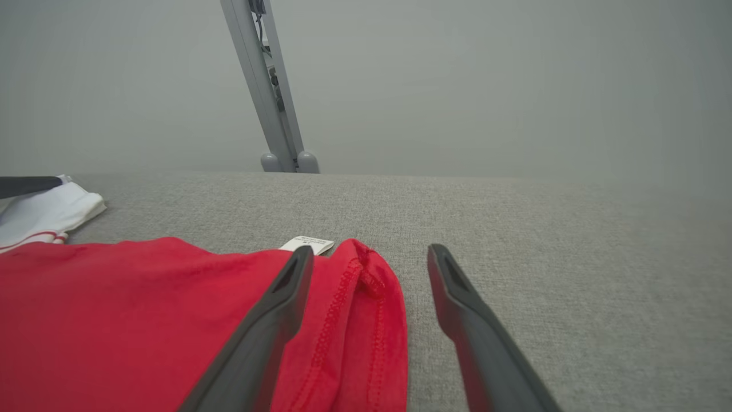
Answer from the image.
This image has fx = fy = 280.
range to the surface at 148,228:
22 centimetres
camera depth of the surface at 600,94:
39 centimetres
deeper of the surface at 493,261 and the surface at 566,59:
The surface at 566,59
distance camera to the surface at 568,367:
12 centimetres
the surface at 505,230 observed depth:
20 centimetres
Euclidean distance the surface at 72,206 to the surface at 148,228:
10 centimetres
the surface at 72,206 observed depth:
25 centimetres
